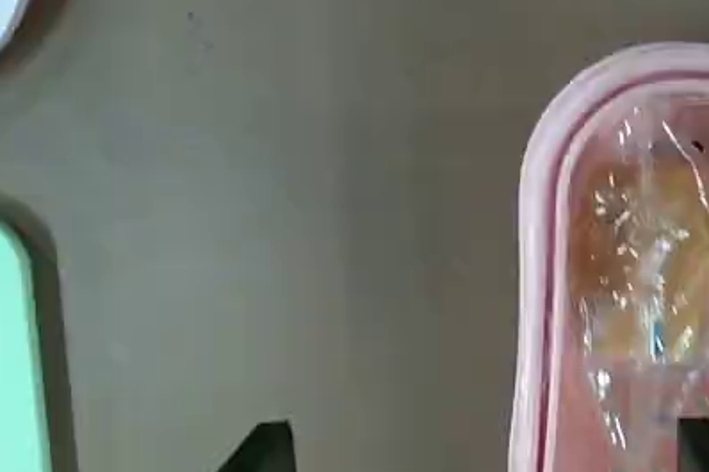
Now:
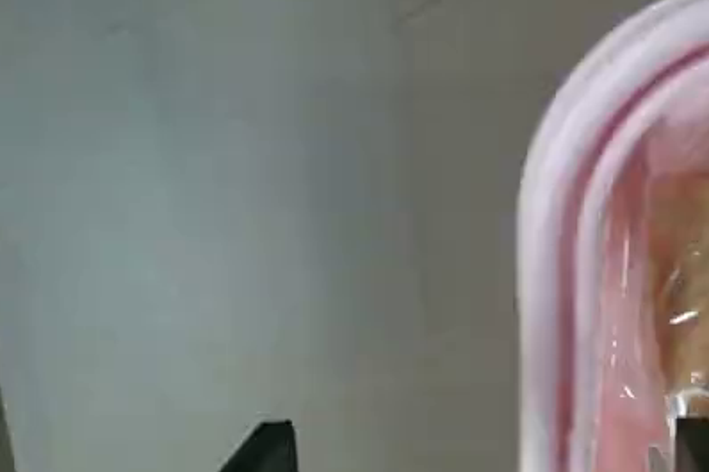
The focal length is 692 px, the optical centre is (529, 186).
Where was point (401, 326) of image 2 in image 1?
[406, 305]
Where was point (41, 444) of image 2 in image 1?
[99, 410]
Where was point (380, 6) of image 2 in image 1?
[399, 58]
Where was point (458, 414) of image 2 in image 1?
[450, 376]
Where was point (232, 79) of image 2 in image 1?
[281, 110]
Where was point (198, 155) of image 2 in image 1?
[250, 169]
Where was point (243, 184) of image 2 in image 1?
[285, 192]
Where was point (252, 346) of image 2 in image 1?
[284, 323]
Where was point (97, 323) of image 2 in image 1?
[156, 305]
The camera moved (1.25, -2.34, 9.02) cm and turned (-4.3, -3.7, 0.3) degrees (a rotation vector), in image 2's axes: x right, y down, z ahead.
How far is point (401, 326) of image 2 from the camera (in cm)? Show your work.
Same point in image 1: (406, 305)
Lens distortion: small
Corrected for the turn = (406, 305) rotated by (4.3, 3.7, -0.3) degrees = (453, 252)
Disparity in y = 252 - 326 = -74 px
Pixels from centre = 252 - 186 = 66 px
Depth = (focal length · move down - pixels from centre · move ahead) / disparity = (692 · (-2.34) - 66 · 9.02) / (-74) = (-1619.28 - 595.32) / (-74) = -2214.6 / (-74) = 29.9 cm
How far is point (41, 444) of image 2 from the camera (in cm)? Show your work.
Same point in image 1: (99, 410)
Lens distortion: small
Corrected for the turn = (99, 410) rotated by (4.3, 3.7, -0.3) degrees = (168, 349)
Disparity in x = 168 - 41 = 127 px
Pixels from centre = 168 - 529 = -361 px
Depth = (focal length · move right - pixels from centre · move ahead) / disparity = (692 · 1.25 - (-361) · 9.02) / 127 = (865 - (-3256.22)) / 127 = 4121.22 / 127 = 32.5 cm
